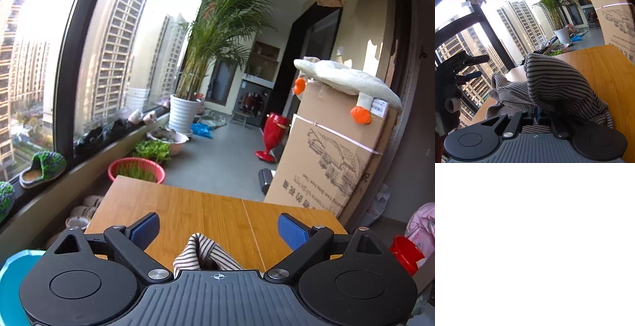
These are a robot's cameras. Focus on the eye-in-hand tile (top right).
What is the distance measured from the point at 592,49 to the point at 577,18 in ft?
12.282

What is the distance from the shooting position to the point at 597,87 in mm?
163

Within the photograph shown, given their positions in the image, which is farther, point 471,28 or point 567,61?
point 471,28

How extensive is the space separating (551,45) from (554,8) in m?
0.864

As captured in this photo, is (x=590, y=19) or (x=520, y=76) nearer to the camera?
(x=520, y=76)

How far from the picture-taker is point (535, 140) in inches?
2.01

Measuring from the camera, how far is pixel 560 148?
4.3 centimetres

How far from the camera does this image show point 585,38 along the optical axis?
1921 millimetres

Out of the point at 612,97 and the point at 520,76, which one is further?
the point at 520,76

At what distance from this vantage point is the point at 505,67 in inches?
45.72

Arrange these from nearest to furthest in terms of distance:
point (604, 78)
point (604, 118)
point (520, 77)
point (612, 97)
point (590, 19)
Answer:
point (604, 118), point (612, 97), point (604, 78), point (520, 77), point (590, 19)

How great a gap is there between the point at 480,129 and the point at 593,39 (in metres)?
2.384

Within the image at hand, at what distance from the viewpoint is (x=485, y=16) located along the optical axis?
0.759 metres

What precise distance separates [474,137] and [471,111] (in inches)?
38.83

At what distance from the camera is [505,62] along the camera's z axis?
1.099 metres

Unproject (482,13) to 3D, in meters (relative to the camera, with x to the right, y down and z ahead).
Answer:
(-0.641, -0.854, 0.717)

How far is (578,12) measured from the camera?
2495 mm

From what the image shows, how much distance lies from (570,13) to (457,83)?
4.104 m

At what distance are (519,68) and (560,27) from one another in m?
1.783

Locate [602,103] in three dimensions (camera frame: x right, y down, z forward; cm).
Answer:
(8.8, 2.4, 9.9)

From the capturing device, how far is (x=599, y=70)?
0.193m

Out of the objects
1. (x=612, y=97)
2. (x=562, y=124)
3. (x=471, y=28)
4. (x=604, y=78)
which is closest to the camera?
(x=562, y=124)

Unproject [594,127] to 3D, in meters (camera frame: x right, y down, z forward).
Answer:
(0.046, 0.033, 0.057)
